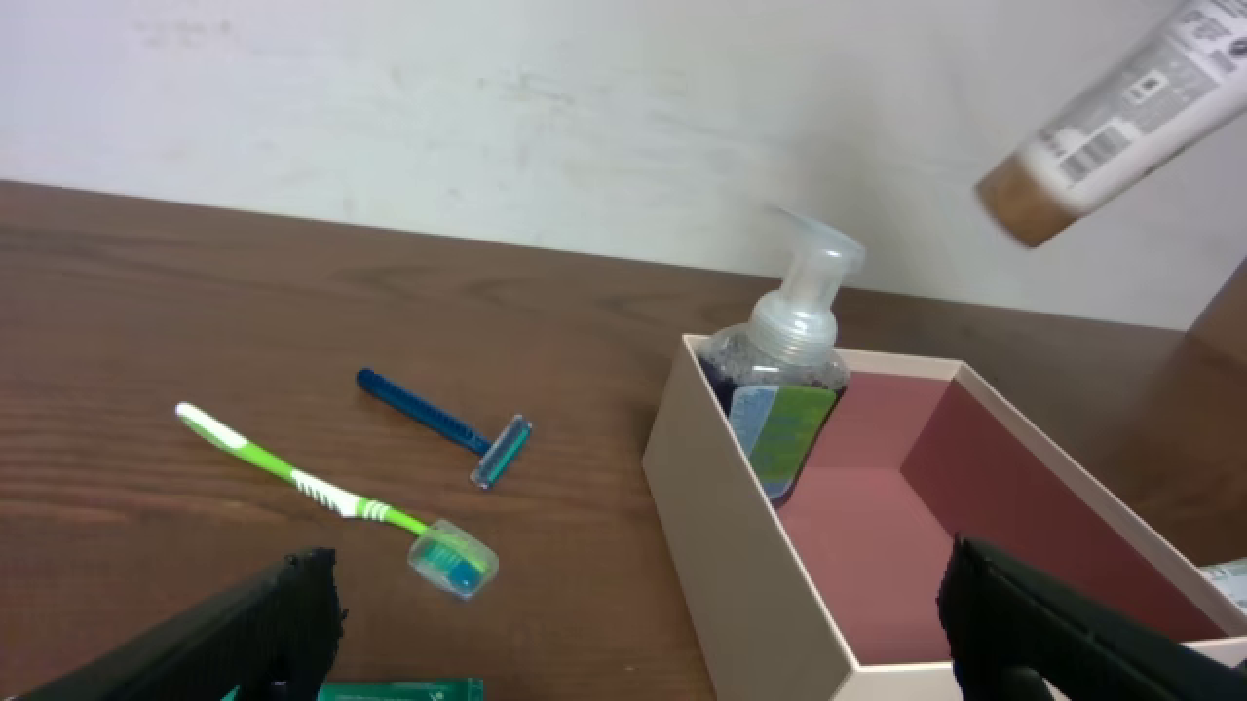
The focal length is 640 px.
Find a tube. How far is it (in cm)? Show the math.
Pixel: (1171, 94)
Opposite edges: (1097, 82), (1164, 161)
Apparent size = sqrt((1164 - 1097)^2 + (161 - 82)^2) = 104 px
Physical size: about 4.7 cm
Depth = focal length * physical size / apparent size = 640 * 4.7 / 104 = 28.9 cm
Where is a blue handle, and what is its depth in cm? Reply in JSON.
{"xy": [375, 382], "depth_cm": 38.0}
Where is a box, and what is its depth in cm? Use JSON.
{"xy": [764, 571], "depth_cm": 24.9}
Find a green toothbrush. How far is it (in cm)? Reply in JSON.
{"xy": [453, 557], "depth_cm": 28.7}
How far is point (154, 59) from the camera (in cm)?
47.2
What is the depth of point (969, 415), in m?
0.380
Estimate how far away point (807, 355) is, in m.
0.315
